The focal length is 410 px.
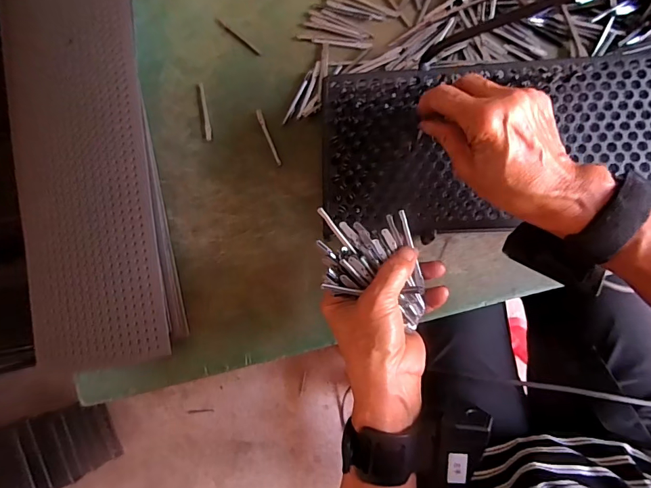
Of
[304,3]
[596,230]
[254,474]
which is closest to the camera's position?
[596,230]

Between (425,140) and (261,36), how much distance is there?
24.0 cm

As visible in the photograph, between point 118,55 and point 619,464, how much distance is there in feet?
2.001

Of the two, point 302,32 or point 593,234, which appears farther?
point 302,32

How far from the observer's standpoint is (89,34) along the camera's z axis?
437 millimetres

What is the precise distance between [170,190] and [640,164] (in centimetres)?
44.3

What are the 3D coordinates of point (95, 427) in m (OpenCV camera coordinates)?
(-0.516, 0.412, 0.925)

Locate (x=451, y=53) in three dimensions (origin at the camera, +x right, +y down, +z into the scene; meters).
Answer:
(0.131, -0.199, 0.431)

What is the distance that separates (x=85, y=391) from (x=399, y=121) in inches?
16.55

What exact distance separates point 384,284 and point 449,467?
0.128 m

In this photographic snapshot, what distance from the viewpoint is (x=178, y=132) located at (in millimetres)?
461

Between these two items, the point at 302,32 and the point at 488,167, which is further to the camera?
the point at 302,32

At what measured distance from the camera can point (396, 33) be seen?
0.441 metres

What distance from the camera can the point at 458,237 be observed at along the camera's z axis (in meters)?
0.409

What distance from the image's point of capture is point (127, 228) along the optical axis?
0.499 meters

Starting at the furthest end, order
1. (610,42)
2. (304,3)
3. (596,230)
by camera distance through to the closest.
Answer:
(304,3), (610,42), (596,230)

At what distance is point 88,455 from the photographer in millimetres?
890

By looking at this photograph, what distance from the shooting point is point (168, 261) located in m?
0.434

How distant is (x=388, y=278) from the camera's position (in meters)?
0.288

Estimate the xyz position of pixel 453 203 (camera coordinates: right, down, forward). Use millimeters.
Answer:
(108, -34, 348)

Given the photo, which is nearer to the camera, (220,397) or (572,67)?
(572,67)

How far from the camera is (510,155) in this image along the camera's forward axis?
264 mm

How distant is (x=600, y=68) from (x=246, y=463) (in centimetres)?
101.4
